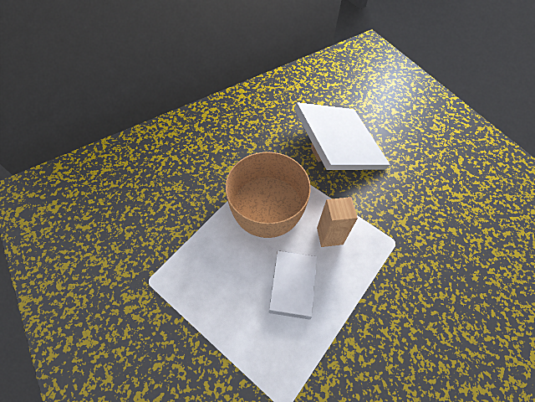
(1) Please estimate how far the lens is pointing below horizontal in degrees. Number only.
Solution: 60
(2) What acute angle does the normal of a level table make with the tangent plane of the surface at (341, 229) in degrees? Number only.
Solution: 0
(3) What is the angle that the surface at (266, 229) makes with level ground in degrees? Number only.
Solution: 86
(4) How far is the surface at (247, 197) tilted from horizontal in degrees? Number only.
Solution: 0
